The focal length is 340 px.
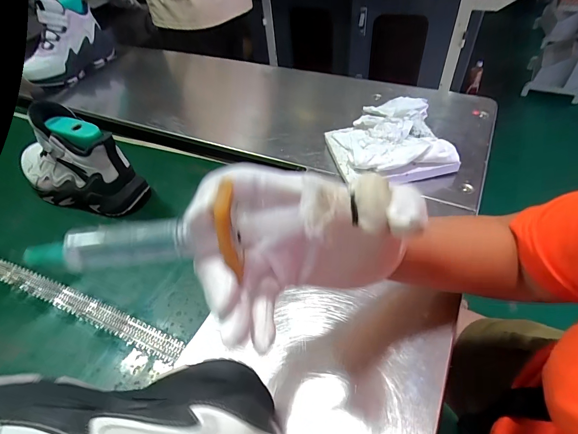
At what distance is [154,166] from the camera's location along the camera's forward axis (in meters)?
0.59

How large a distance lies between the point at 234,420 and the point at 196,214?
143mm

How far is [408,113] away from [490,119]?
0.14m

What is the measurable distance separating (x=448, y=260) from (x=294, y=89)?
64.6 centimetres

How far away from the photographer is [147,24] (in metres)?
1.34

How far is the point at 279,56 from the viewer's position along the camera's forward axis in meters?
1.77

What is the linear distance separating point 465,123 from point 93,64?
2.754 ft

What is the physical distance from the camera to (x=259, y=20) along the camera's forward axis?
171.7 centimetres

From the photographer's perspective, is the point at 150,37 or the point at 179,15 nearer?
the point at 179,15

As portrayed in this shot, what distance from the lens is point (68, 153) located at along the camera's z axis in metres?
0.47

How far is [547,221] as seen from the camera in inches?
10.78

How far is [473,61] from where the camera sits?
1861 mm

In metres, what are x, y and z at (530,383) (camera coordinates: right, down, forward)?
(0.263, 0.181, 0.368)

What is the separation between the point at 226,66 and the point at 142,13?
2.605ft

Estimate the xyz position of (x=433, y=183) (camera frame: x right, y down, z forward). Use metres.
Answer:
(0.202, -0.046, 0.469)

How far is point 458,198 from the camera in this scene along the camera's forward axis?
1.456 feet

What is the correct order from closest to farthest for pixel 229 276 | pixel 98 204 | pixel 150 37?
1. pixel 229 276
2. pixel 98 204
3. pixel 150 37

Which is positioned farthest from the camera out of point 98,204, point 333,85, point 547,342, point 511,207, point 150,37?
point 511,207

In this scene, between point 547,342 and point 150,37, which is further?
point 150,37

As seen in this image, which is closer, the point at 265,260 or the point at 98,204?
the point at 265,260

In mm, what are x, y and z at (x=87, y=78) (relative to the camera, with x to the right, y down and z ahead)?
(-492, -336, 822)

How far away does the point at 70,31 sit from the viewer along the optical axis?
2.433 feet

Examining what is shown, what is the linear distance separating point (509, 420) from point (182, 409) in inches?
13.59
